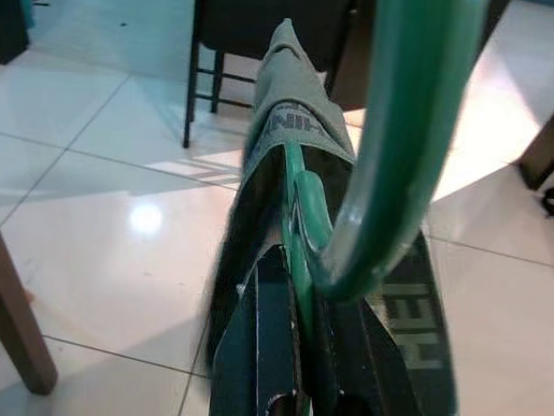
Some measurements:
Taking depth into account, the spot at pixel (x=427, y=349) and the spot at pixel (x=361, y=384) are 7 centimetres apart.
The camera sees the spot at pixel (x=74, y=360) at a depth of 81 centimetres.
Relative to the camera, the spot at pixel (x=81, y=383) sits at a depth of 79 centimetres.
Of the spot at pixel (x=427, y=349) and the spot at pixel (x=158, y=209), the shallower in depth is the spot at pixel (x=427, y=349).
